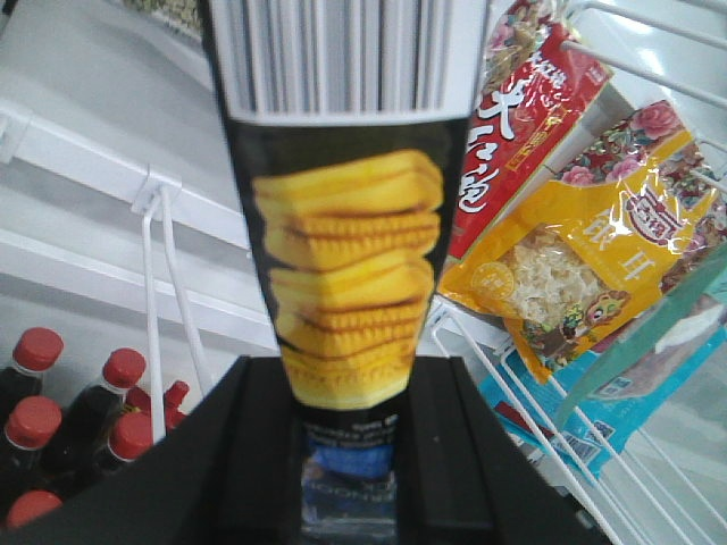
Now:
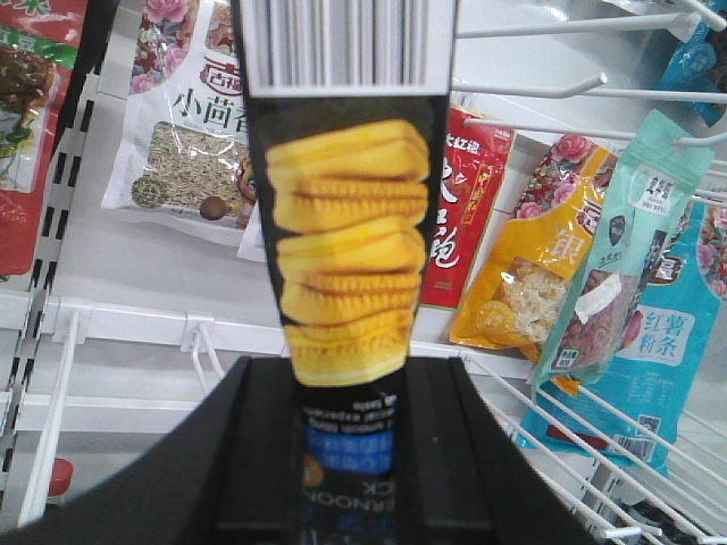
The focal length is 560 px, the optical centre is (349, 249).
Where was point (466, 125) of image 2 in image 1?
[562, 48]
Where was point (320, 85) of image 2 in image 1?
moved
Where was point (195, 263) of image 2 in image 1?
[177, 109]
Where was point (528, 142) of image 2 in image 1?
[611, 96]
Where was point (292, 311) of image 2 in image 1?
moved
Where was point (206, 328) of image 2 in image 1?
[168, 193]
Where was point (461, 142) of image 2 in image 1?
[548, 68]
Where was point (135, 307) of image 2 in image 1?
[86, 138]
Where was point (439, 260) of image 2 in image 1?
[463, 202]
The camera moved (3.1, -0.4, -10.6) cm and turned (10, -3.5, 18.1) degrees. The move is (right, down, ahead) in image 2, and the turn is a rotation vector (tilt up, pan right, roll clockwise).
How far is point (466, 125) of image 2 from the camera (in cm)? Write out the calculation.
Match in image 1: (562, 48)
Lens distortion: small
Without the rotation = (562, 48) rotated by (-10, 3.5, -18.1) degrees = (532, 90)
Parallax in x = 532 − 466 = 66 px
Pixels from centre = 532 − 349 = 183 px
Depth = (focal length × move right − pixels from centre × move ahead) ÷ parallax = (560 × 3.1 − 183 × (-10.6)) ÷ 66 = (1736 − (-1939.8)) ÷ 66 = 3675.8 ÷ 66 = 55.7 cm
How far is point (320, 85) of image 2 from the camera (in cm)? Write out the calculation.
Match in image 1: it moved, so can't triangulate
Depth ≈ 7.4 cm
